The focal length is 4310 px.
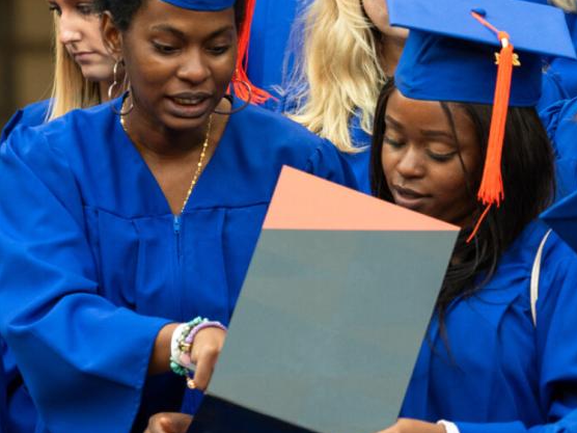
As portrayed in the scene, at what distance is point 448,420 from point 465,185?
559 millimetres

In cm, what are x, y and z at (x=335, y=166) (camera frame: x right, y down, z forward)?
(11, -11, 965)

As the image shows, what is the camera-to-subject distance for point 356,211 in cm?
829

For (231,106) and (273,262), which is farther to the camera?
(231,106)

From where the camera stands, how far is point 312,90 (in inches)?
445

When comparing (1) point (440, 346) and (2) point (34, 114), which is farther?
(2) point (34, 114)

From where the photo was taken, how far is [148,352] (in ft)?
28.7

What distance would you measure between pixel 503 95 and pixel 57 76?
2843 mm

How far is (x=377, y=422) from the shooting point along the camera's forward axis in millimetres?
7975

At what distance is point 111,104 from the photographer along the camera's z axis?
9.69 metres

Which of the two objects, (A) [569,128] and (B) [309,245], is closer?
(B) [309,245]

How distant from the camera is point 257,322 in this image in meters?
8.06

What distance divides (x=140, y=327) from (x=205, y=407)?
80 cm

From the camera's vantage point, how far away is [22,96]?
18.4 meters

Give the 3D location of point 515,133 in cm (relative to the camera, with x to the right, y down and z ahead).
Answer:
(50, -18, 946)

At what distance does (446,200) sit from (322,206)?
3.50 ft

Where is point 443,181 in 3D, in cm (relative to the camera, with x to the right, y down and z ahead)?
(33, -8, 929)

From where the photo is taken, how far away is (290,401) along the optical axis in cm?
798

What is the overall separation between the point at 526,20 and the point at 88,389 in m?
1.41

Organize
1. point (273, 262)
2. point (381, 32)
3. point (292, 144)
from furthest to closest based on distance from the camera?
point (381, 32), point (292, 144), point (273, 262)

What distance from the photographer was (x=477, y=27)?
369 inches

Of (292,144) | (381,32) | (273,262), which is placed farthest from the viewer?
(381,32)

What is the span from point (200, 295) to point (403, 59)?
2.35 ft
